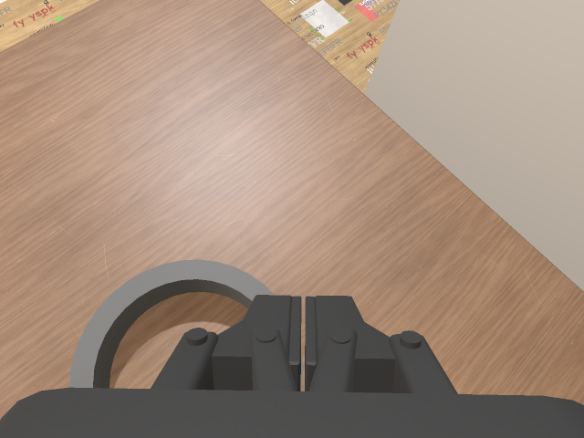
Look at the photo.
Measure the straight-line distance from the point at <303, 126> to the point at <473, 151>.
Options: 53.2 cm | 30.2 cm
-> 53.2 cm
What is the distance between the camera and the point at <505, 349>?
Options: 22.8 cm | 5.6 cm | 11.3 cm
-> 22.8 cm
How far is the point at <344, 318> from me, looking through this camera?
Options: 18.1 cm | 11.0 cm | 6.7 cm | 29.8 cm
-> 11.0 cm
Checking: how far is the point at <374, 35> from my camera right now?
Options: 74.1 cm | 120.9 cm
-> 120.9 cm
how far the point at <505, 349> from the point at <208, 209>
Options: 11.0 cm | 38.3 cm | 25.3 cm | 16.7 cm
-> 16.7 cm
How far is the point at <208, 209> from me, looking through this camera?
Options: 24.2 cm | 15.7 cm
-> 24.2 cm
